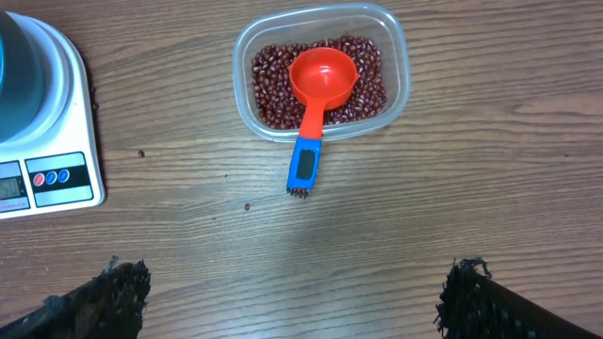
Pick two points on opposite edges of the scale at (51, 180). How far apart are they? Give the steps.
Actual size ~ 20.4 cm
Edge pixels: (52, 27), (52, 211)
Size in the image = 211 - 27 = 184 px
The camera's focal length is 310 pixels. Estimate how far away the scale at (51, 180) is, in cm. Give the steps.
Distance = focal length * actual size / size in the image = 310 * 20.4 / 184 = 34.4 cm
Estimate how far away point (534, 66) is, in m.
0.35
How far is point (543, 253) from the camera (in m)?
0.34
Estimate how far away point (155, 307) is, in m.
0.35
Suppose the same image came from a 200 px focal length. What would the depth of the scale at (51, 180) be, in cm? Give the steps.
Distance = focal length * actual size / size in the image = 200 * 20.4 / 184 = 22.2 cm
